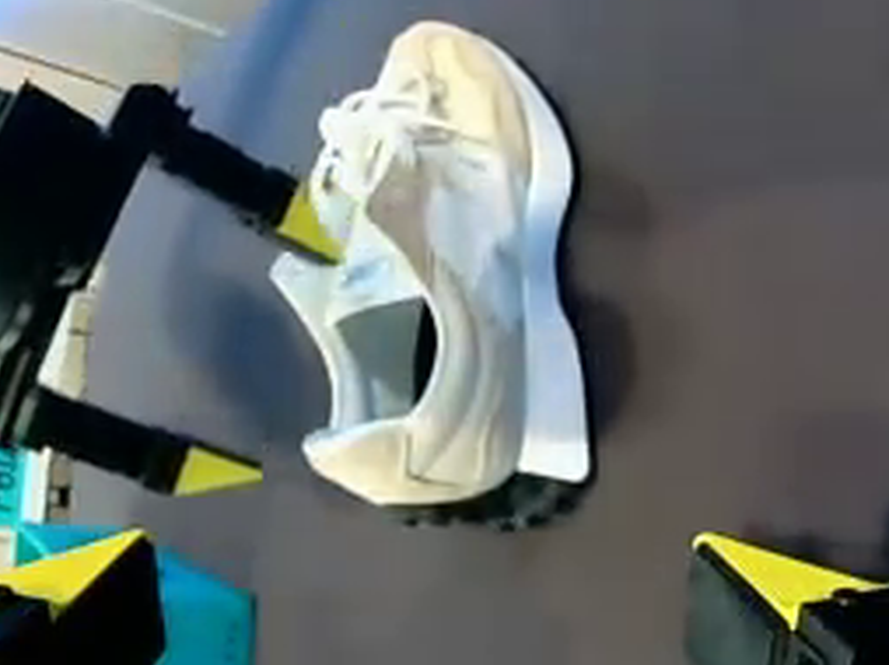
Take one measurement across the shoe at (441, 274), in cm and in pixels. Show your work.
Physical size ~ 13.6 cm
Edge pixels: (278, 285), (554, 267)
Size in pixels = sqrt((554 - 278)**2 + (285 - 267)**2) = 277 px
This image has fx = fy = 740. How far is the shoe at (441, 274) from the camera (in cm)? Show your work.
Depth = focal length * physical size / size in pixels = 740 * 13.6 / 277 = 36.3 cm
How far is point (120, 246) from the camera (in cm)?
109.2
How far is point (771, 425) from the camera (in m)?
0.267
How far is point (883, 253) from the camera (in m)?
0.245
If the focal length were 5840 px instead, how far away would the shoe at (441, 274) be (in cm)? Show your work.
Depth = focal length * physical size / size in pixels = 5840 * 13.6 / 277 = 286.7 cm
